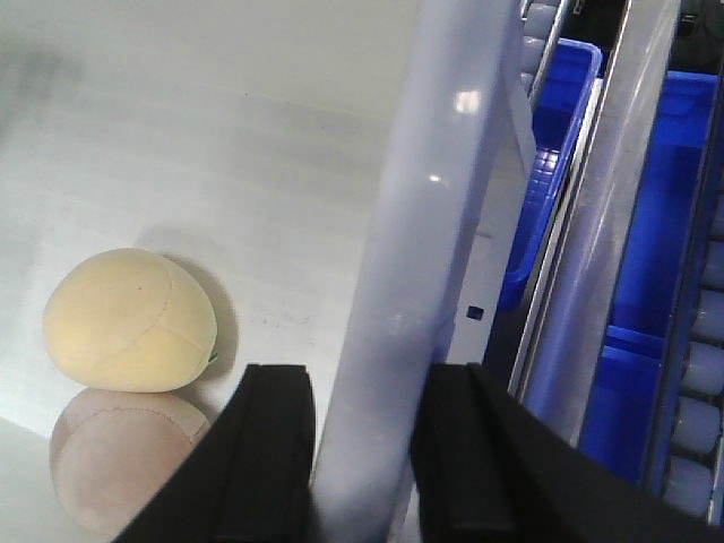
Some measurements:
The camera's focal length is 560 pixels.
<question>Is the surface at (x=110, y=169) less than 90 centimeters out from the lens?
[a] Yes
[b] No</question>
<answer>[a]</answer>
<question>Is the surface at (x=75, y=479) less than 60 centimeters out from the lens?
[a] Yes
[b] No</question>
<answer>[a]</answer>
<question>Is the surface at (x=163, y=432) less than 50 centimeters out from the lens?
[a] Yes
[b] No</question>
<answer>[a]</answer>
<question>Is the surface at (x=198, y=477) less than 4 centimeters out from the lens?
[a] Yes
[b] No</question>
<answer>[b]</answer>
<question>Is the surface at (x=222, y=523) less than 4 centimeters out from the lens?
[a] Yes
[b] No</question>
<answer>[b]</answer>
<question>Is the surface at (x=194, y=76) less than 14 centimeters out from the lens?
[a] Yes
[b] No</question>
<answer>[b]</answer>
